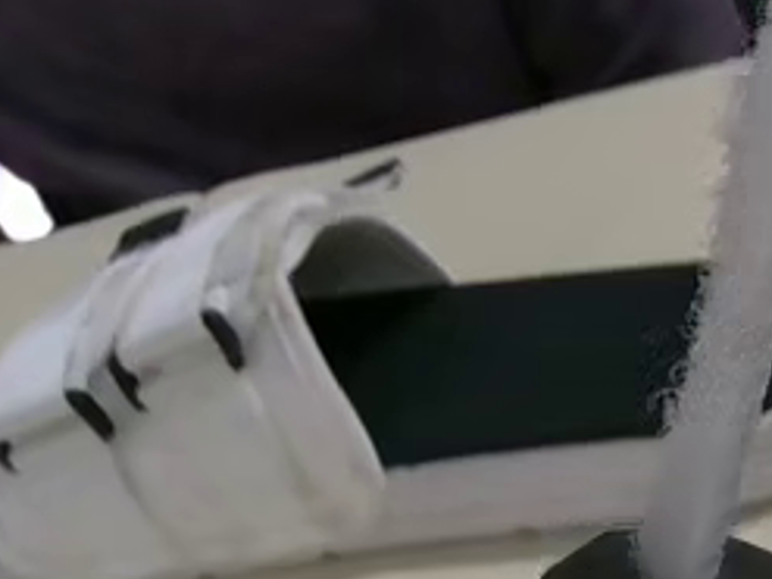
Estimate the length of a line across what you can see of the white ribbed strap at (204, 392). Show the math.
Physical span ≈ 8.3 cm
Edge pixels: (178, 237), (234, 570)
Span in pixels = √((234 - 178)² + (570 - 237)²) = 338 px
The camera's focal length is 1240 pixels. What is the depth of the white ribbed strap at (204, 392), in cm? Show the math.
Distance = focal length × physical span / span in pixels = 1240 × 8.3 / 338 = 30.4 cm
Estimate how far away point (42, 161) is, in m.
0.639
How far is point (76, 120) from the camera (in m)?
0.632
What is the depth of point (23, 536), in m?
0.300
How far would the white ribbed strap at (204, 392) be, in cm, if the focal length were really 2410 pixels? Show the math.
Distance = focal length × physical span / span in pixels = 2410 × 8.3 / 338 = 59.2 cm
